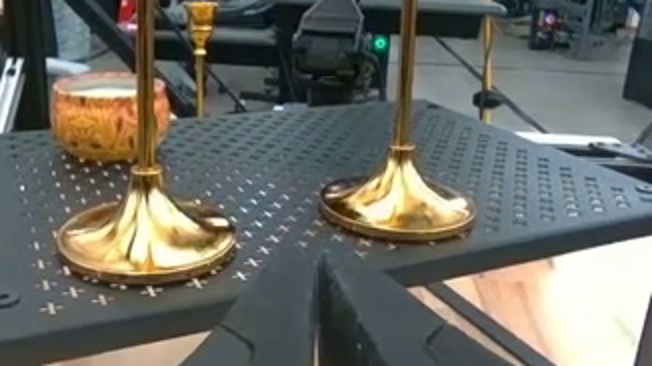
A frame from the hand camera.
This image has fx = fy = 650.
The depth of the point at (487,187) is 12.9 in.
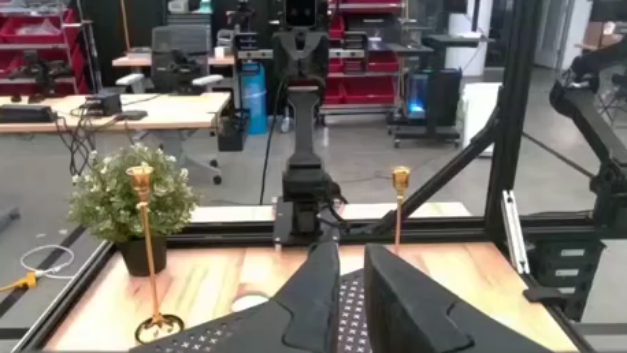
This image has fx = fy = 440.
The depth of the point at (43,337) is 23.5 in.
